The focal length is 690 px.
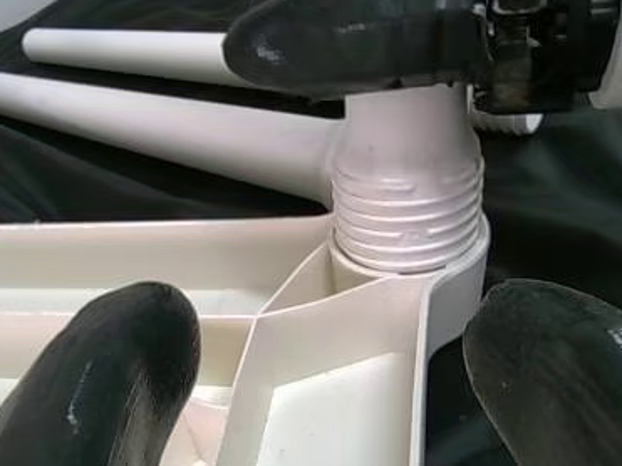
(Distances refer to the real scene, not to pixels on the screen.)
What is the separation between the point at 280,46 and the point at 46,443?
0.422 ft

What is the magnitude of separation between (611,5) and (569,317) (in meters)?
0.111

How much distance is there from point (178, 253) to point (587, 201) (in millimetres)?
183

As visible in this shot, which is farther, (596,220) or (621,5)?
(596,220)

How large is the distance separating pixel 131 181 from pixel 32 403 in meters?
0.325

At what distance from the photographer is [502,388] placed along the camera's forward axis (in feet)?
0.295

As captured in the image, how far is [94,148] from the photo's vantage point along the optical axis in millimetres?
408

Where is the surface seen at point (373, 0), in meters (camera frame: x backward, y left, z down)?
(-0.162, -0.014, -0.054)

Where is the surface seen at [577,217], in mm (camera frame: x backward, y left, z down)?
(-300, -116, -7)

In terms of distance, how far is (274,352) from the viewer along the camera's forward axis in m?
0.222

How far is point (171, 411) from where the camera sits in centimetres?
8.8

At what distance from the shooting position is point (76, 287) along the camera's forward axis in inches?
10.45

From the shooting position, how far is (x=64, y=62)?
0.553 m

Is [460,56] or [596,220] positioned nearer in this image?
[460,56]

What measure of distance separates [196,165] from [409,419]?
7.80 inches

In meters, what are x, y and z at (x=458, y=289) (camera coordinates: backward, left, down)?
(-0.224, -0.049, 0.019)

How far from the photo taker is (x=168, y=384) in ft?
0.278

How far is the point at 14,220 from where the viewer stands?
377mm

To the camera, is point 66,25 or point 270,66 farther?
point 66,25

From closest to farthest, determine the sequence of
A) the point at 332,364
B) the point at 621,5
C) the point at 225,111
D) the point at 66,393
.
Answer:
the point at 66,393
the point at 621,5
the point at 332,364
the point at 225,111

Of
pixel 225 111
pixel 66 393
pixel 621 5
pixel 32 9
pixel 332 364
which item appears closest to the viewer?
pixel 66 393

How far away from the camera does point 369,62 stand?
16.8 cm

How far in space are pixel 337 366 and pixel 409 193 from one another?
0.205 ft
